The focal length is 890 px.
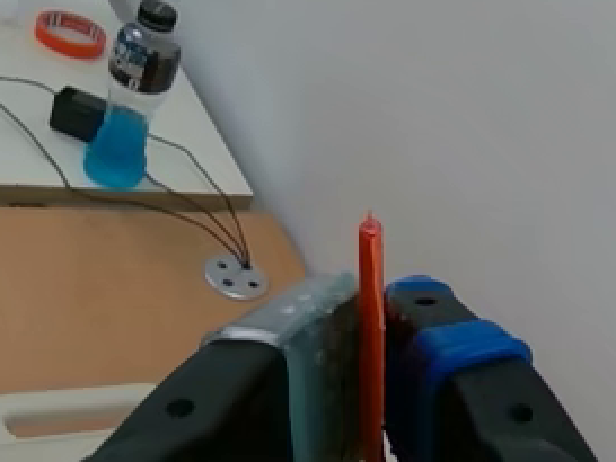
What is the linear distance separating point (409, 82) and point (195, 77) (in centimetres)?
52.3

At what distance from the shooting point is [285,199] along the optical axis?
1.151 meters

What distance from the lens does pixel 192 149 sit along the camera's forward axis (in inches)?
47.69

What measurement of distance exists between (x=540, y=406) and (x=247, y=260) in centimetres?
99.8

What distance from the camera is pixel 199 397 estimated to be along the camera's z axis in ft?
0.307

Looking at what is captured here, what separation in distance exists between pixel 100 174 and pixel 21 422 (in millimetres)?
586

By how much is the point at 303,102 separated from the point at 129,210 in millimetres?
244

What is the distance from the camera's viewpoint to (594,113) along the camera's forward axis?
719 mm

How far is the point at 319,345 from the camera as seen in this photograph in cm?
11.2

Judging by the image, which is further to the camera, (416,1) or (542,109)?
(416,1)

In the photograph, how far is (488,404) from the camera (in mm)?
91

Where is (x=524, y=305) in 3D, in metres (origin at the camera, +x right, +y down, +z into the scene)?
(0.198, 0.068, 0.789)

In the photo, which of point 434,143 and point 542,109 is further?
point 434,143

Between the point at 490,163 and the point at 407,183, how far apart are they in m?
0.129

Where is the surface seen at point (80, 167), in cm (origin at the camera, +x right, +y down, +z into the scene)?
(-26.0, -7.2, 109.5)

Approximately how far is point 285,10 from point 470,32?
359 mm

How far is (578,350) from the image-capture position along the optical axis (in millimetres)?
733

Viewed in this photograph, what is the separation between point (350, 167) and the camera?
1027 millimetres

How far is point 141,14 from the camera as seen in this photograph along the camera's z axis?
99.7cm

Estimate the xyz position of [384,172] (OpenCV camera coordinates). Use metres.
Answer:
(0.085, -0.063, 0.970)
